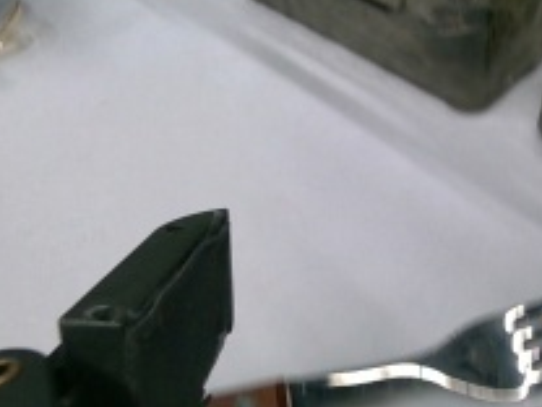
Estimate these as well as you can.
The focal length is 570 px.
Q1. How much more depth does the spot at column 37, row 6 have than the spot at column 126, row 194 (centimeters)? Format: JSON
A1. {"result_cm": 10.9}

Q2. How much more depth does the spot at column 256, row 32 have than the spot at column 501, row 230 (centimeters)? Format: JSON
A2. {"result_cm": 10.0}

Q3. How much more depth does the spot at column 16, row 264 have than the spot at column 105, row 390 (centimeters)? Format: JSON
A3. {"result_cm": 14.7}

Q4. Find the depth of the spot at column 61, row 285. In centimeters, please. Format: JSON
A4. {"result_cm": 20.2}

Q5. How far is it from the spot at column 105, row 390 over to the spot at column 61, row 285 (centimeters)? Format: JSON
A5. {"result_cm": 14.5}

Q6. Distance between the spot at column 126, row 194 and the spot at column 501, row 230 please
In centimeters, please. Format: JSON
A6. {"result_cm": 13.6}

